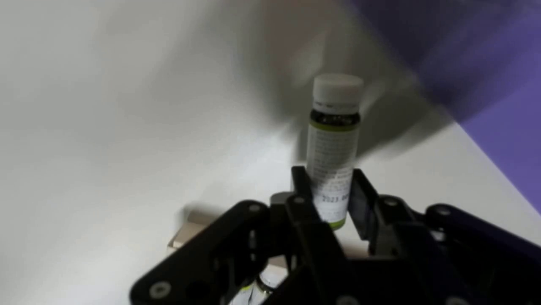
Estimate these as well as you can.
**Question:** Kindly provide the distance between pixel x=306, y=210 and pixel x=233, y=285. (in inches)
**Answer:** 1.5 inches

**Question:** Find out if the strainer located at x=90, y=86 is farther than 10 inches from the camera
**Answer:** not found

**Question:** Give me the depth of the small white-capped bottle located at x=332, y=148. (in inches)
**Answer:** 5.7 inches

